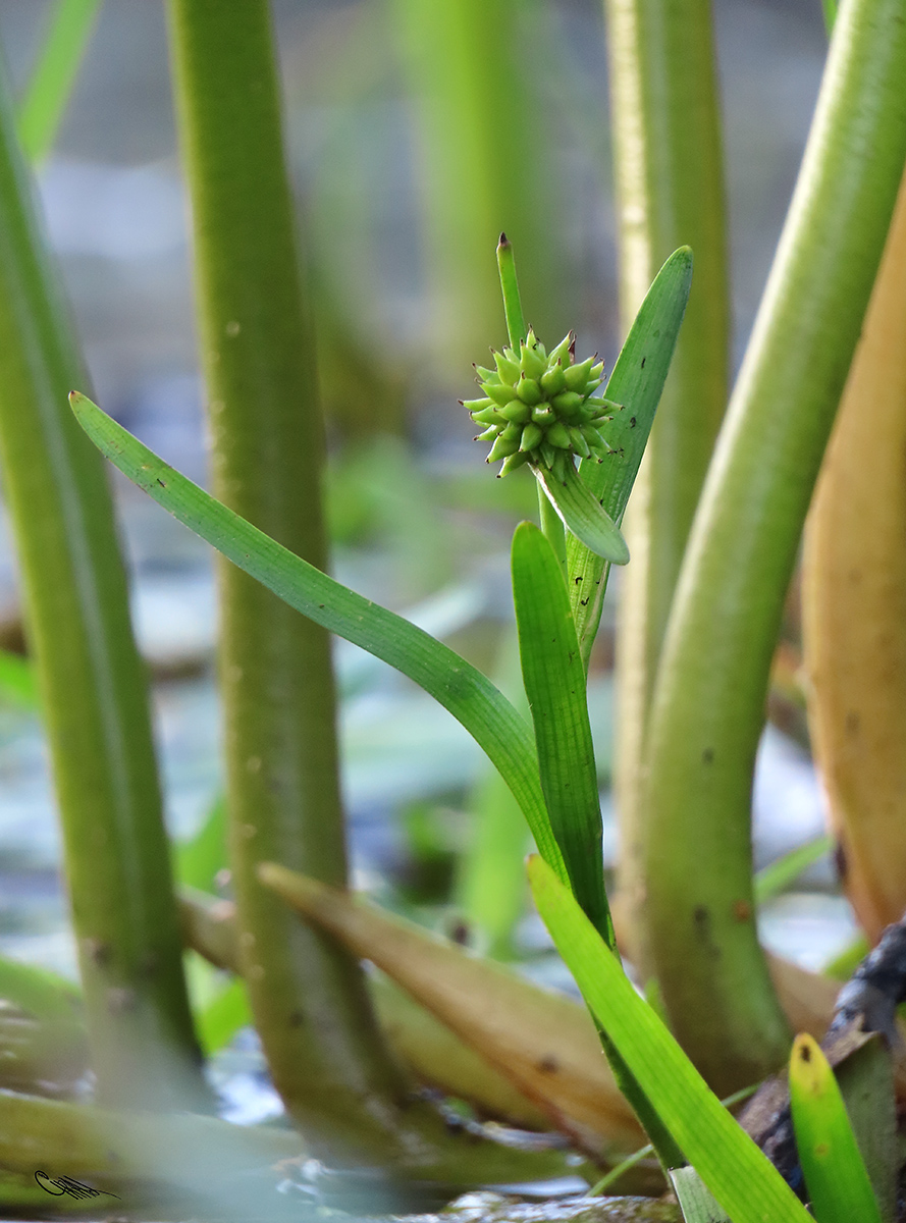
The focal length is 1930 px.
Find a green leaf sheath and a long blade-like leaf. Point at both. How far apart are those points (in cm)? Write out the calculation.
Green leaf sheath: pixel (567, 757), depth ≈ 13.9 cm
Long blade-like leaf: pixel (341, 617), depth ≈ 13.8 cm
Offset across the image ≈ 1.9 cm
Depth offset = 13.9 - 13.8 = 0.1 cm
Distance = √(offset across the image² + depth offset²) = √(1.9² + 0.1²) = 1.9 cm
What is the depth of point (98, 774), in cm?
20.7
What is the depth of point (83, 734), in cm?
20.6
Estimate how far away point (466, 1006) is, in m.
0.198
